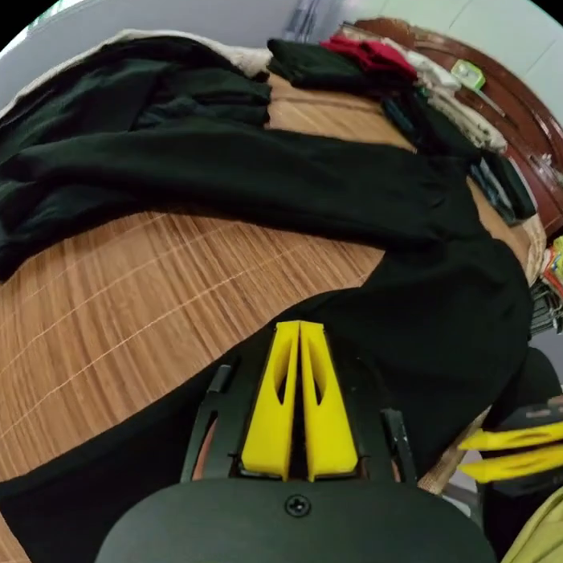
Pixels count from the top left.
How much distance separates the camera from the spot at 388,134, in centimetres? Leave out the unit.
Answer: 78.9
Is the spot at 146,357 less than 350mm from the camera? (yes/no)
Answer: yes
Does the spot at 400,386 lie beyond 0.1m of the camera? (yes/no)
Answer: yes
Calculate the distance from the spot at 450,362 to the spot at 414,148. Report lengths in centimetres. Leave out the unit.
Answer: 91.2
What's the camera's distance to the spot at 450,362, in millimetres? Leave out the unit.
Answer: 295
